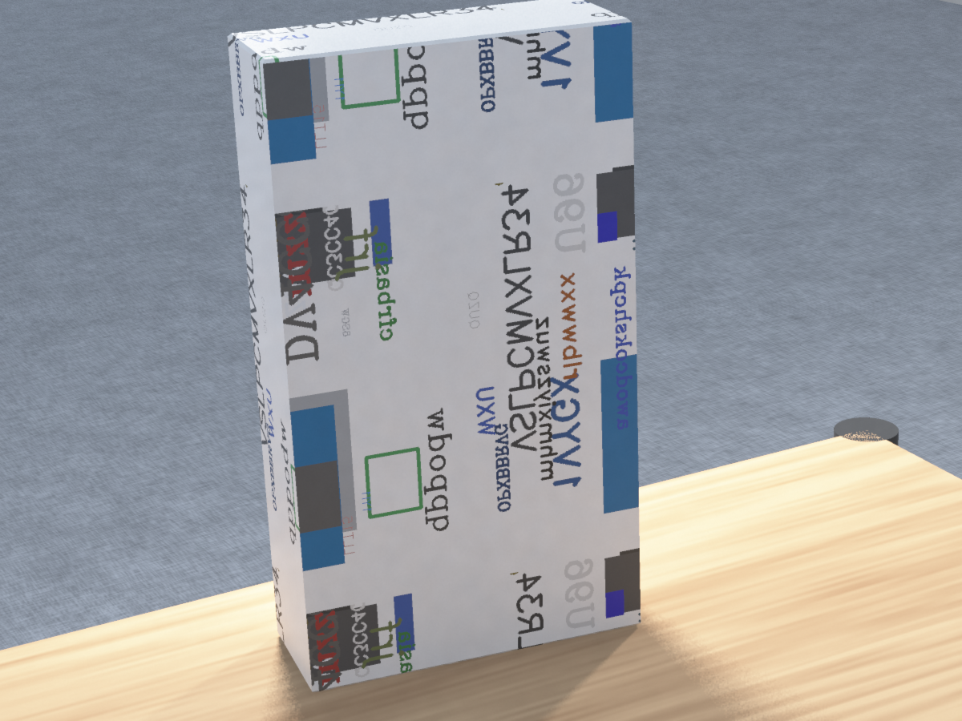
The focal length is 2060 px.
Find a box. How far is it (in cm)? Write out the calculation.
Pixel: (443, 330)
Edge pixels: (427, 12), (482, 656)
Size in pixels = sqrt((482 - 427)**2 + (656 - 12)**2) = 646 px
Real size ~ 16.7 cm
Distance from the camera = focal length * real size / size in pixels = 2060 * 16.7 / 646 = 53.3 cm
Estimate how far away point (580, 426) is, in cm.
52.8
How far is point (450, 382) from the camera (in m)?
0.51
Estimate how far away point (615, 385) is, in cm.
52.8
